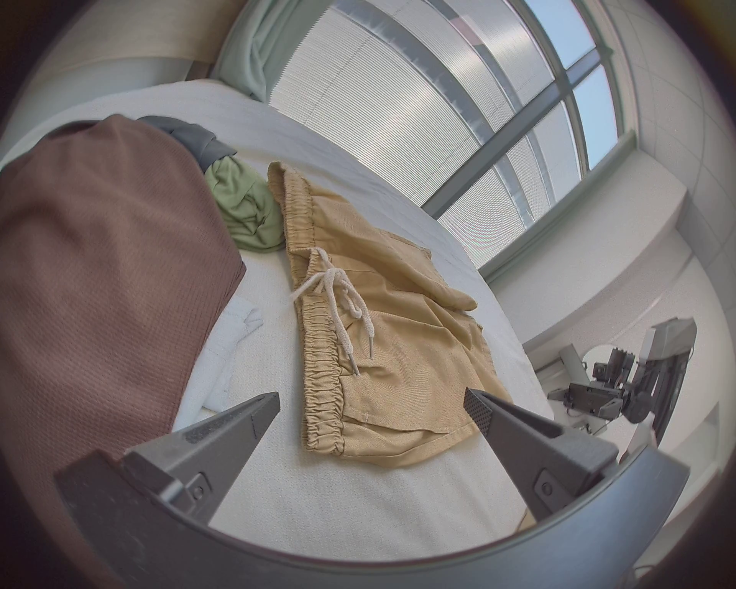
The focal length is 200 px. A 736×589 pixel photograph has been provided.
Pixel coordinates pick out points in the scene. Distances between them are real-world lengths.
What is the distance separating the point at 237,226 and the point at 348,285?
129mm

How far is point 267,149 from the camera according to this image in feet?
1.058

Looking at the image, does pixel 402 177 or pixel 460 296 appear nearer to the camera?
pixel 460 296

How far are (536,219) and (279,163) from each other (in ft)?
7.397

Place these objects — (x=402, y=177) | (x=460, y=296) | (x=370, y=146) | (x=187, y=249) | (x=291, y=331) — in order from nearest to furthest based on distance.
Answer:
(x=187, y=249)
(x=291, y=331)
(x=460, y=296)
(x=370, y=146)
(x=402, y=177)

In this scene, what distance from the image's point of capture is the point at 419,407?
0.193m

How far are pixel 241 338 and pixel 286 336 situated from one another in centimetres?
3.9

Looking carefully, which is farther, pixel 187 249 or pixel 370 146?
pixel 370 146

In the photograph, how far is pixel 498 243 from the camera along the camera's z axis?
1691 mm

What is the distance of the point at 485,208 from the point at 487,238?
0.336 m

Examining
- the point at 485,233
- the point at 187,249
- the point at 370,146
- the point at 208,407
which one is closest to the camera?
the point at 208,407

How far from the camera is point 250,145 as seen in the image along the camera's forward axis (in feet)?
0.930

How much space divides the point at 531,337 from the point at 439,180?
163.8 centimetres

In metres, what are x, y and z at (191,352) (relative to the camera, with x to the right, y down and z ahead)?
(-0.103, 0.034, 0.089)

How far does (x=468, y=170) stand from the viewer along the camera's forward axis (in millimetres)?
1174

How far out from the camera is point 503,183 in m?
1.225

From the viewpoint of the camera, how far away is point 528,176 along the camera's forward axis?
1.172 m

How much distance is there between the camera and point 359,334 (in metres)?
0.194

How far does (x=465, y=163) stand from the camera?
3.864 ft

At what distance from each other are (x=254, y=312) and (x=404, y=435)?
168 millimetres

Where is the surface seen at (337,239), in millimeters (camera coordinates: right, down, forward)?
(-33, -62, 213)

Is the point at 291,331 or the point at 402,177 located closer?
the point at 291,331

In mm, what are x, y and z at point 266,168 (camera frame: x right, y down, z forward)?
(-173, -218, 281)
